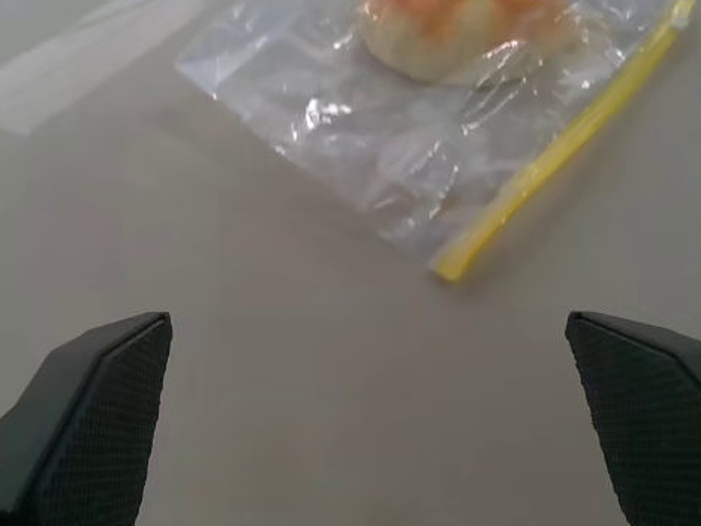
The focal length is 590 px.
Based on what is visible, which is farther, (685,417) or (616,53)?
(616,53)

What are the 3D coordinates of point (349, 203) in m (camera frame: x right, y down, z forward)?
(-0.001, -0.022, 0.219)

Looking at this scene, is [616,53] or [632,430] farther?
[616,53]

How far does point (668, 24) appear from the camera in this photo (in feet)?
0.949

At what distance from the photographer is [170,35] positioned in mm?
301

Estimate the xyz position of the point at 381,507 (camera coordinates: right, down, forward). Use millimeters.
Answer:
(7, 54, 129)

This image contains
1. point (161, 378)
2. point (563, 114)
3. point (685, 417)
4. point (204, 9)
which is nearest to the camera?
point (685, 417)

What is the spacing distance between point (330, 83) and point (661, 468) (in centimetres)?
22.5

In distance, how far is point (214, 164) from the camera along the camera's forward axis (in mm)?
235

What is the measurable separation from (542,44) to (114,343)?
0.877 feet

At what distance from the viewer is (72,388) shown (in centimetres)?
6.6

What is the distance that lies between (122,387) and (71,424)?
0.014m

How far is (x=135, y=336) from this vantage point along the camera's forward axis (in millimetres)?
84

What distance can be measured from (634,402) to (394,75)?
21.6 cm

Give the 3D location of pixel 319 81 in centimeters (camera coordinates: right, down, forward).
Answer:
(-1.4, -8.1, 27.0)

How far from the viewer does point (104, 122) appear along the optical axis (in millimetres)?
257

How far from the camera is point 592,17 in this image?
0.985 ft

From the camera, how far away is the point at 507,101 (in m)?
0.258

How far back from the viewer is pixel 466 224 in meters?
0.212

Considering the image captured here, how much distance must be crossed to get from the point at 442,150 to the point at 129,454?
0.614 feet

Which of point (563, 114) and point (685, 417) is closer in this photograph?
point (685, 417)

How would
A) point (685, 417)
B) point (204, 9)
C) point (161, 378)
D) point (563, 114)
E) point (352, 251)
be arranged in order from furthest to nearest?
point (204, 9), point (563, 114), point (352, 251), point (161, 378), point (685, 417)
